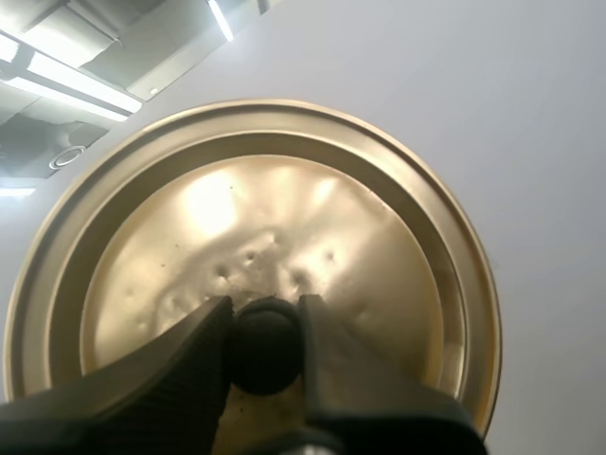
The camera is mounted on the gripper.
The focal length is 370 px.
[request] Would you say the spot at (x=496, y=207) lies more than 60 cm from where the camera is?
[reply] Nope
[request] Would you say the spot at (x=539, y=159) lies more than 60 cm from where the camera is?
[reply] Nope
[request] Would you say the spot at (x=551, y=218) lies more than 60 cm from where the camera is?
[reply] Nope
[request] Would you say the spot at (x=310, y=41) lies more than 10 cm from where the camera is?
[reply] Yep
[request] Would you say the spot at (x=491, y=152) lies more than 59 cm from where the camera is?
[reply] Nope
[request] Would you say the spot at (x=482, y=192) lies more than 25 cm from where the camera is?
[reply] Yep
